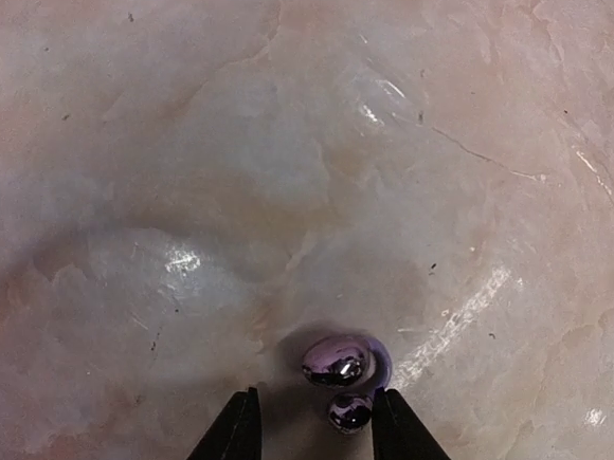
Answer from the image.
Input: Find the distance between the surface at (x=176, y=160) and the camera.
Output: 4.3 in
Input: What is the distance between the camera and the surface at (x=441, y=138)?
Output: 4.7 in
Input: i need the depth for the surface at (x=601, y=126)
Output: 5.2 in
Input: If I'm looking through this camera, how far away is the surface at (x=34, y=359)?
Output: 3.7 in
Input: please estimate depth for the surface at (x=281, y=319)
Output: 4.2 in
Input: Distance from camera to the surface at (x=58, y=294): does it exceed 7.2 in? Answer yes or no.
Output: no
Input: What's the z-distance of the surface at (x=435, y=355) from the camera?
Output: 4.3 in
